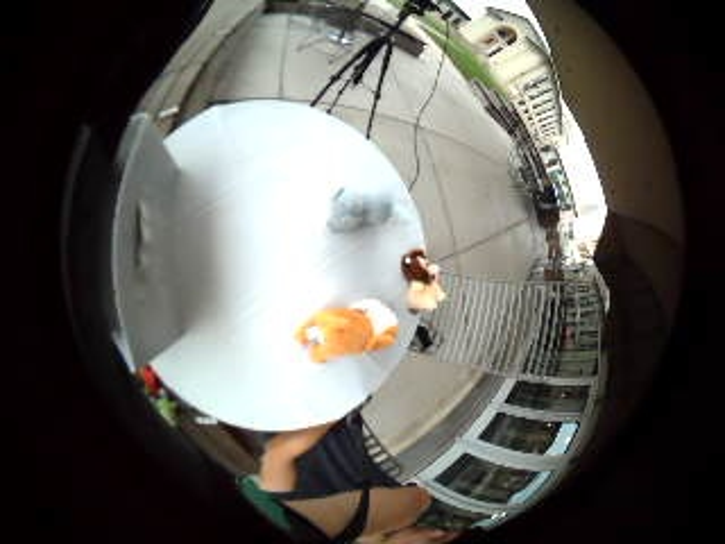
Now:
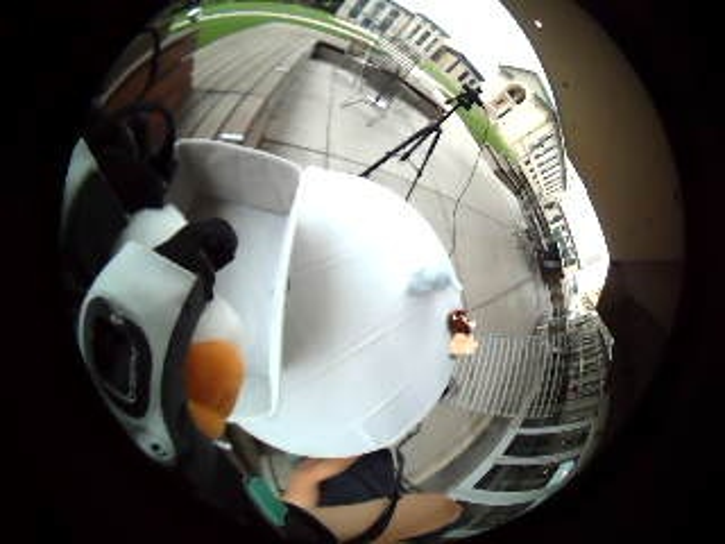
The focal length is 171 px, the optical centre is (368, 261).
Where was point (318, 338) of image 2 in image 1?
[214, 298]
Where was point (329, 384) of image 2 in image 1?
[237, 350]
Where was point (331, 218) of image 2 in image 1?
[224, 153]
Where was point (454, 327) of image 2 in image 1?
[408, 273]
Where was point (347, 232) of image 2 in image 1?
[242, 163]
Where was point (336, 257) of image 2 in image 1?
[227, 196]
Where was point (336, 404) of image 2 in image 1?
[251, 374]
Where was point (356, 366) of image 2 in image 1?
[264, 328]
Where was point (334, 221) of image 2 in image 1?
[227, 154]
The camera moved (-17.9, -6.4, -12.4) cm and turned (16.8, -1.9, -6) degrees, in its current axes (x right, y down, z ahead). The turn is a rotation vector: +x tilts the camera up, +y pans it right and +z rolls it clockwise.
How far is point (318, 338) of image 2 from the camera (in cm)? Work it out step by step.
Match in image 1: (214, 298)
Lens distortion: too large to triangulate
Depth by eye ≈ 35.1 cm
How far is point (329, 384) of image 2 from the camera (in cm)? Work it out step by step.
Match in image 1: (237, 350)
Lens distortion: too large to triangulate
Depth by eye ≈ 32.7 cm
